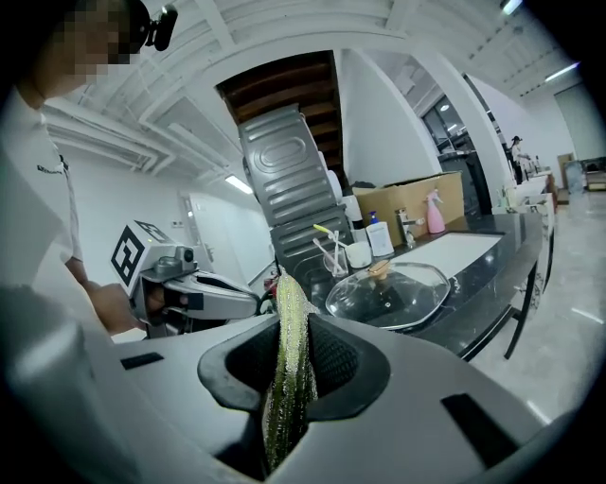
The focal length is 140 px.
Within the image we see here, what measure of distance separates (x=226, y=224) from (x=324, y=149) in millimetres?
2435

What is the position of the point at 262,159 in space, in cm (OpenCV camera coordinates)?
(-26.3, -56.6, 86.9)

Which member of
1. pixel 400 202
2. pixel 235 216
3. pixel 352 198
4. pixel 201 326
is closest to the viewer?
pixel 201 326

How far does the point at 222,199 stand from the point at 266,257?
220.8cm

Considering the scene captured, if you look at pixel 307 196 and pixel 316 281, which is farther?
pixel 307 196

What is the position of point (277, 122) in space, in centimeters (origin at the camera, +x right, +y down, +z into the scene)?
(-16.9, -86.2, 83.6)

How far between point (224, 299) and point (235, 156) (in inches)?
107.76

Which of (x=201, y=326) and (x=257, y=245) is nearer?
(x=201, y=326)

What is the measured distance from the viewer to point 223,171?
7.484 ft

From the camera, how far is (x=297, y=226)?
910mm

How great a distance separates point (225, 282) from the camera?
17.6 centimetres

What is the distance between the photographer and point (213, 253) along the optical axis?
216.9cm

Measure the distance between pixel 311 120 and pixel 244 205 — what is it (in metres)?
3.02

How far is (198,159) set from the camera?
175.0cm

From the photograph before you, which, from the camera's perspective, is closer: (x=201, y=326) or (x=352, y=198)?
(x=201, y=326)

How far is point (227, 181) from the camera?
8.976ft

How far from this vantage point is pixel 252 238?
12.733 ft

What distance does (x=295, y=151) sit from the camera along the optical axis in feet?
2.82

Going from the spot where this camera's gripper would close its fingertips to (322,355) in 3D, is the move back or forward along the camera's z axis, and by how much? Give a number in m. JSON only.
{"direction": "back", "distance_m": 0.030}

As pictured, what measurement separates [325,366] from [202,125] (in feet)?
7.33

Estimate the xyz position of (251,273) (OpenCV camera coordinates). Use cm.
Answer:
(-120.9, 74.8, 329.6)

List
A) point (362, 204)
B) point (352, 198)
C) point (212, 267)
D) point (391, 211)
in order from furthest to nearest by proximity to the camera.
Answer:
point (212, 267) > point (352, 198) > point (362, 204) > point (391, 211)

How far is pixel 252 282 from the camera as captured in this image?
10.431ft

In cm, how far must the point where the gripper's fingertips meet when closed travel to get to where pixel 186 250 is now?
16.5

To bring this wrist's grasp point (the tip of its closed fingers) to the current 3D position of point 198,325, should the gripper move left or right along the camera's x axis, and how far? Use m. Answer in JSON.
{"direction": "left", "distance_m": 0.129}

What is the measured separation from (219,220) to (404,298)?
311.0 cm

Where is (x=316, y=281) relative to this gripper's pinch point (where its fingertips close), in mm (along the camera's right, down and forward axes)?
(71, 109, 481)
